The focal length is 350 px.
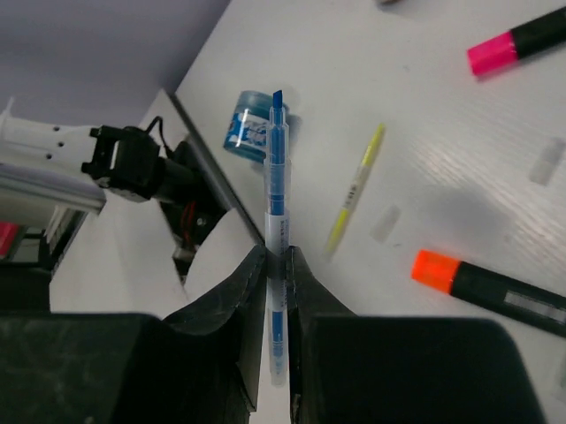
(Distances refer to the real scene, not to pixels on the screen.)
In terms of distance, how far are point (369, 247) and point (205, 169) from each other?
0.30m

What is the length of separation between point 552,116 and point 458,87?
7.8 centimetres

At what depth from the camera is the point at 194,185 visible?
51.2cm

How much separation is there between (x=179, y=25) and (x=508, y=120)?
24.00 inches

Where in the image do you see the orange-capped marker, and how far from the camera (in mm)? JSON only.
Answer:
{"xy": [491, 287], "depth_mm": 235}

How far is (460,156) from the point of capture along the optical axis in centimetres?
28.5

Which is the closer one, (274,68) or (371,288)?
(371,288)

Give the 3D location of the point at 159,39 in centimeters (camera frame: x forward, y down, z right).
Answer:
(65.1, -32.2, -24.8)

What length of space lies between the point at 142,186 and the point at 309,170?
0.22m

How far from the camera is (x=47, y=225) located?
1.02m

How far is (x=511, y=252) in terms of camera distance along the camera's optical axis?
0.24 meters

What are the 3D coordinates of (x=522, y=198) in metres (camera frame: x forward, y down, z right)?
(0.248, -0.008, 0.167)

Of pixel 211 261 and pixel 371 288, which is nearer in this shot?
pixel 371 288

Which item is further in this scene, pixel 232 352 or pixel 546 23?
pixel 546 23

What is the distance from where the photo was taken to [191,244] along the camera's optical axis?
0.50 metres

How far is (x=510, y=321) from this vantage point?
233 millimetres

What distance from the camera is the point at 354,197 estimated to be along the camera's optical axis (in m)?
0.34

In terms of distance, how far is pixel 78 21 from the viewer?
0.58 meters

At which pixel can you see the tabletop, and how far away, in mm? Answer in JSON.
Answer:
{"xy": [461, 132], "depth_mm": 289}
